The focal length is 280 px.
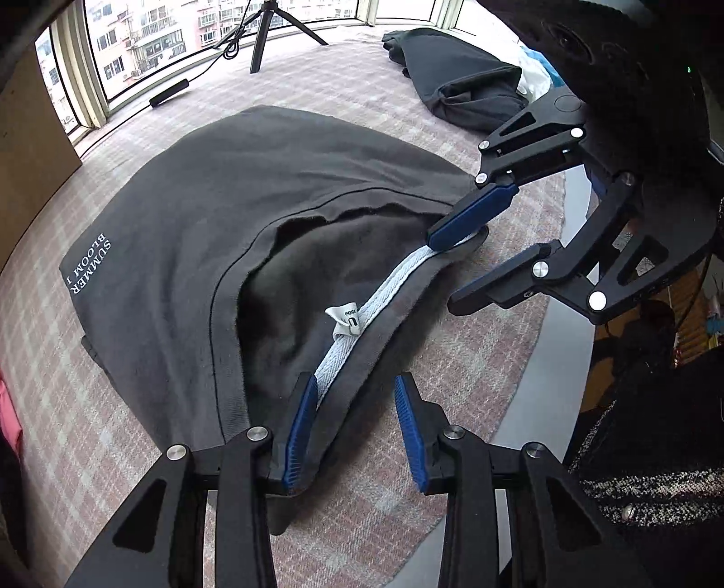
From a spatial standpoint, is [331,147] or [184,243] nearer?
[184,243]

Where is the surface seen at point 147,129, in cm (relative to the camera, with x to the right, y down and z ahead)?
(-28.6, -24.1, 24.0)

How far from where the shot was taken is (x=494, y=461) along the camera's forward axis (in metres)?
0.06

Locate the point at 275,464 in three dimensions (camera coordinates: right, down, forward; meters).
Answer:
(-0.022, 0.043, 0.065)

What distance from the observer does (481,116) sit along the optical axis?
254mm

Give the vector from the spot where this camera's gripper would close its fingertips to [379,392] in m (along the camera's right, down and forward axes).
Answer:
(0.013, 0.013, 0.019)

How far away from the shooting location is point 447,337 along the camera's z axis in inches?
6.72

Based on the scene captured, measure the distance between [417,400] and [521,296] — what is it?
2.37 inches

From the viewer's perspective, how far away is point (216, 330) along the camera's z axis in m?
0.12

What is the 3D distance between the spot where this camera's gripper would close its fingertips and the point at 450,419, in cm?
6.8

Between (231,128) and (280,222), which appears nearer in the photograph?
(280,222)

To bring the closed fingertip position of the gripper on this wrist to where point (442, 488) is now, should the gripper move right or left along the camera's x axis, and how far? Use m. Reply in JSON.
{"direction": "right", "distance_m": 0.023}

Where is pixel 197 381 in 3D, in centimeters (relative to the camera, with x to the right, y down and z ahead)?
(-7.7, 3.7, 11.6)

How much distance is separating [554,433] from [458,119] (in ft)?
1.14

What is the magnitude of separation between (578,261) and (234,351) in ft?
0.47

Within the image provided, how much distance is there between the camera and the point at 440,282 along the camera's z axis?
0.602ft

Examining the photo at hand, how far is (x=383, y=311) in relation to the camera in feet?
0.49

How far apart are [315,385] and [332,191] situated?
0.405 ft

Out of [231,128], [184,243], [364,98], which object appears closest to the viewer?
[184,243]

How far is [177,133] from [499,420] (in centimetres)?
42.2

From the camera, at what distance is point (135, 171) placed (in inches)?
8.10

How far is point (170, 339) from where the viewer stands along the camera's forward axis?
12.3 centimetres

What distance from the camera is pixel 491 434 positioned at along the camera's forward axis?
148 mm

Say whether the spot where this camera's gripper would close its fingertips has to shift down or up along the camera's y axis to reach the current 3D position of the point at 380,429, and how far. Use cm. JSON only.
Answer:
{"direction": "down", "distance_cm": 3.3}

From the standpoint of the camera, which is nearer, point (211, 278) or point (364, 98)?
point (211, 278)

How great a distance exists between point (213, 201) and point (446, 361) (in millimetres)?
183

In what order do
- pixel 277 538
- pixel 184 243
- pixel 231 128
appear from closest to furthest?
pixel 277 538 → pixel 184 243 → pixel 231 128
